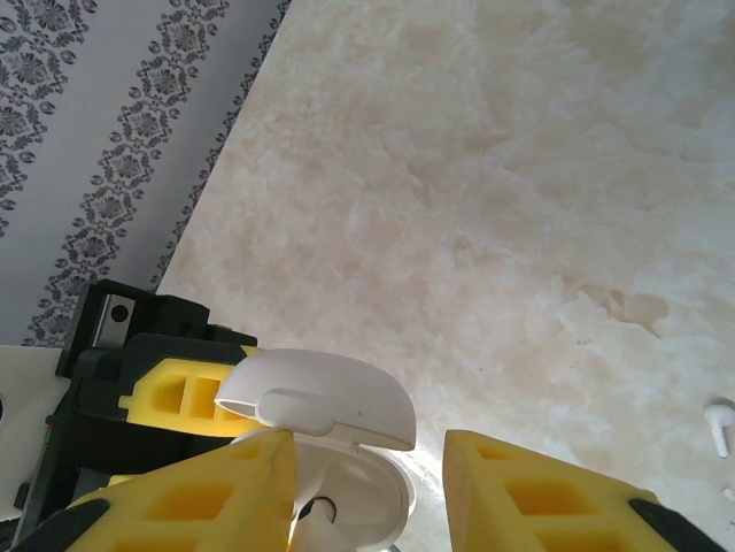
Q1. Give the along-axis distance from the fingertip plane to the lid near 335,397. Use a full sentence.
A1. Along the gripper's pointing direction, the lid near 335,397 lies ahead of the fingertips by 1.0 centimeters.

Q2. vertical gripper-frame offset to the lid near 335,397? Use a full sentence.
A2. According to the wrist camera, the lid near 335,397 sits relative to the claw's center line at 0.6 centimeters up.

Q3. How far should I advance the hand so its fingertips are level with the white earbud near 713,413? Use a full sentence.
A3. Projected onto the approach axis, the distance from the fingertips to the white earbud near 713,413 comes to 15.9 centimeters.

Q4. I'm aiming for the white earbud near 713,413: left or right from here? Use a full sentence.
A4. To reach the white earbud near 713,413, the hand has to go right.

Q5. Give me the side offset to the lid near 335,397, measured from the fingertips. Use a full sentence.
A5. To line the gripper up with the lid near 335,397, it needs to move 0.8 centimeters to the left.

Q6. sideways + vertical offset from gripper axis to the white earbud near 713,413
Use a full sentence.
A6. In the tool frame, pointing the fingers straight at the white earbud near 713,413 calls for a shift of 23.0 centimeters to the right and 13.6 centimeters down.

